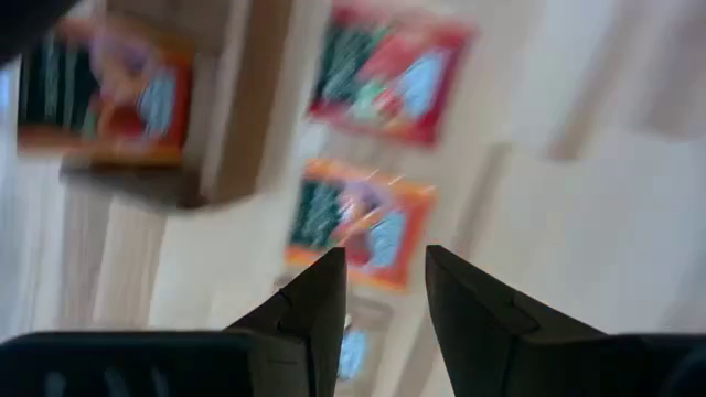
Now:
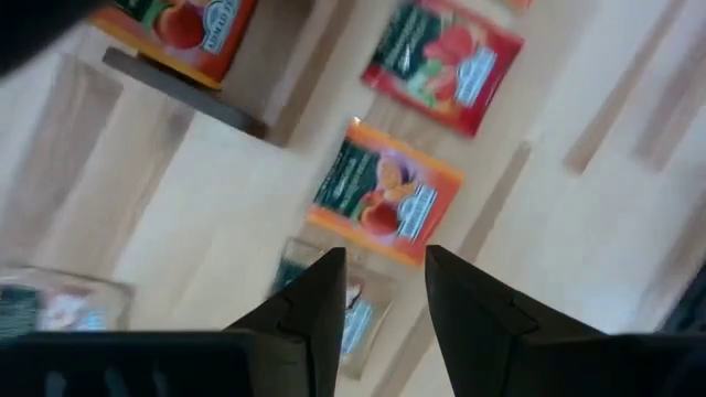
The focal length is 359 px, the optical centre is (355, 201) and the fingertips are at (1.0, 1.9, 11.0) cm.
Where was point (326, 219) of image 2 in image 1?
[303, 256]
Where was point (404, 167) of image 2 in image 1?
[368, 193]
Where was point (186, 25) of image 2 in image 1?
[125, 124]
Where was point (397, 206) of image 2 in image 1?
[369, 234]
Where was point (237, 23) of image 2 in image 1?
[178, 102]
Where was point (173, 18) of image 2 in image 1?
[109, 121]
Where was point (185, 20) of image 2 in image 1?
[119, 119]
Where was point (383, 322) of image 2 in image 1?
[381, 346]
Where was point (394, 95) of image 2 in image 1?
[343, 124]
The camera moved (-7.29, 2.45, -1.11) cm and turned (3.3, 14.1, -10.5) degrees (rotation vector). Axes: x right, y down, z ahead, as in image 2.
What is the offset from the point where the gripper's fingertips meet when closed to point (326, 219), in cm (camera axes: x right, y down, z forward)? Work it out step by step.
Same point in image 1: (303, 256)
Lens distortion: small
Corrected for the turn = (303, 256) rotated by (-3.3, -14.1, 10.5) degrees = (195, 262)
Parallax in x = 195 - 326 = -131 px
Pixels from centre = 195 - 355 = -160 px
Depth = (focal length · move right - pixels from centre · move ahead) / parallax = (359 · (-7.29) - (-160) · (-1.11)) / (-131) = (-2617.11 - 177.6) / (-131) = -2794.71 / (-131) = 21.3 cm
Right of the camera = (x - centre x) · depth / focal length = (326 - 355) · 21.3 / 359 = -1.7 cm
Down from the camera = (y - centre y) · depth / focal length = (219 - 201) · 21.3 / 359 = 1.1 cm
From the fingertips = (right, down, depth) - fingertips = (-1.7, 1.1, 21.3) - (1.0, 1.9, 11.0) = (-2.7, -0.8, 10.3) cm
Would the fingertips close on that exact spot? no
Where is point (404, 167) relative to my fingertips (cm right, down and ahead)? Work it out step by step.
Same point in image 1: (368, 193)
Lens distortion: small
Corrected for the turn = (368, 193) rotated by (-3.3, -14.1, 10.5) degrees = (278, 208)
Parallax in x = 278 - 404 = -126 px
Pixels from centre = 278 - 355 = -77 px
Depth = (focal length · move right - pixels from centre · move ahead) / parallax = (359 · (-7.29) - (-77) · (-1.11)) / (-126) = (-2617.11 - 85.47) / (-126) = -2702.58 / (-126) = 21.4 cm
Right of the camera = (x - centre x) · depth / focal length = (404 - 355) · 21.4 / 359 = 2.9 cm
Down from the camera = (y - centre y) · depth / focal length = (167 - 201) · 21.4 / 359 = -2.0 cm
From the fingertips = (right, down, depth) - fingertips = (2.9, -2.0, 21.4) - (1.0, 1.9, 11.0) = (1.9, -3.9, 10.4) cm
Would the fingertips close on that exact spot? no
